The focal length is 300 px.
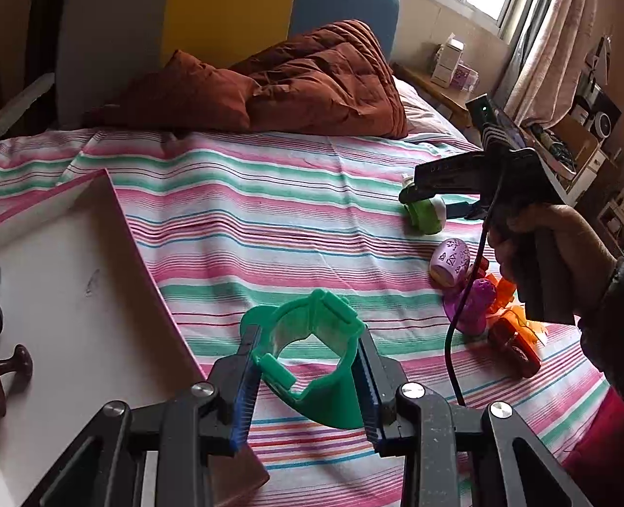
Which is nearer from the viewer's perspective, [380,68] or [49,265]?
[49,265]

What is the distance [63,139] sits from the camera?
301 mm

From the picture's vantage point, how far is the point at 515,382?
22.7 centimetres

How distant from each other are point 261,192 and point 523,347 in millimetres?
319

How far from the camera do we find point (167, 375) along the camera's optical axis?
0.17m

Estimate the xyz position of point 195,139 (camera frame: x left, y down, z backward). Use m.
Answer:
(0.147, -0.144, -0.339)

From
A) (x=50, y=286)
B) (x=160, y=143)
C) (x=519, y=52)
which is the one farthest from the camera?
(x=519, y=52)

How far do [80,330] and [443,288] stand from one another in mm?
332

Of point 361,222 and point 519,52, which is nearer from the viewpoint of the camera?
point 361,222

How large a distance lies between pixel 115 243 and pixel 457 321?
32.1 centimetres

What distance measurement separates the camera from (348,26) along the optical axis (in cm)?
54.2

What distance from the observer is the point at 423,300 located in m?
0.27

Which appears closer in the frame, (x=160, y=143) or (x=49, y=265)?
(x=49, y=265)

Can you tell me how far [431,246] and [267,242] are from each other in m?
0.19

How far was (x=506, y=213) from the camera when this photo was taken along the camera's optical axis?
21.3 centimetres

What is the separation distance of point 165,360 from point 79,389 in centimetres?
6.9

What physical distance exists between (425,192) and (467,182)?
0.06 metres

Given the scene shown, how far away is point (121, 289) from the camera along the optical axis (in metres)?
0.20

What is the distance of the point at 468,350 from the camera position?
0.24 metres

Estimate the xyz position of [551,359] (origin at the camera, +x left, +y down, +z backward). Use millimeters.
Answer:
(-286, 126, -257)

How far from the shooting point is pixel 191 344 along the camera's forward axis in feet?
0.62

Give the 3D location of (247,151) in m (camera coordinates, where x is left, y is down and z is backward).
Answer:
(0.082, -0.131, -0.363)

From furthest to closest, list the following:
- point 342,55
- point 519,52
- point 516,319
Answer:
point 519,52 → point 342,55 → point 516,319
